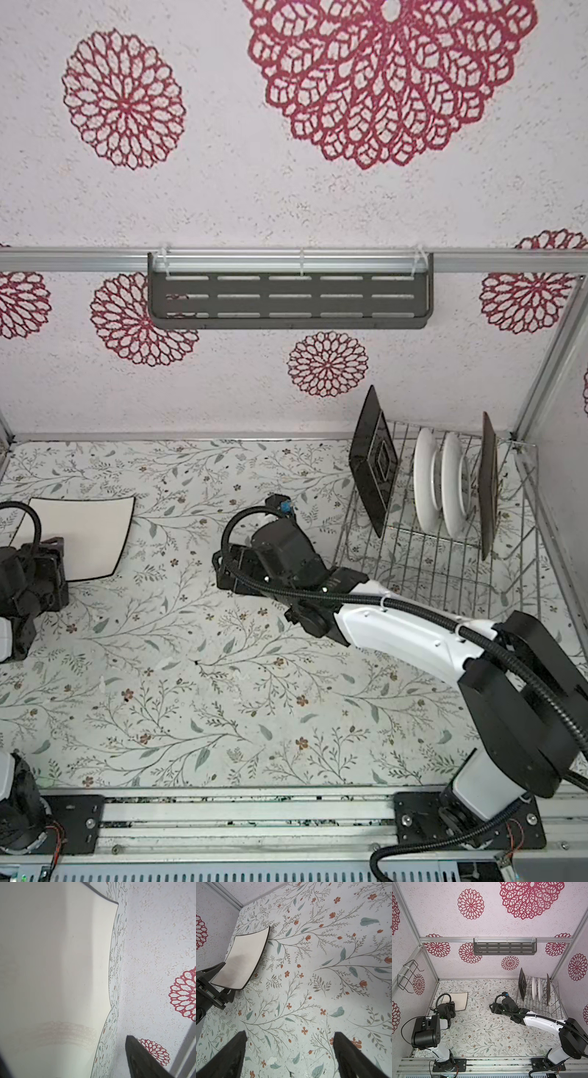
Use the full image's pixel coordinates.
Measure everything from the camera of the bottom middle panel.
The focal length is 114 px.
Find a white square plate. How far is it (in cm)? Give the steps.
Position in the image: (243, 959)
Endpoints: (225, 988), (257, 931)
Size in pixels = √((257 - 225)² + (988 - 931)²) = 65 px
True size ≈ 22.3 cm
Distance from the camera = focal length × true size / size in pixels = 114 × 22.3 / 65 = 39.1 cm
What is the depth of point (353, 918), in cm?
24.4
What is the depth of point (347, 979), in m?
0.218
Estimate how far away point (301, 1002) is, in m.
0.258
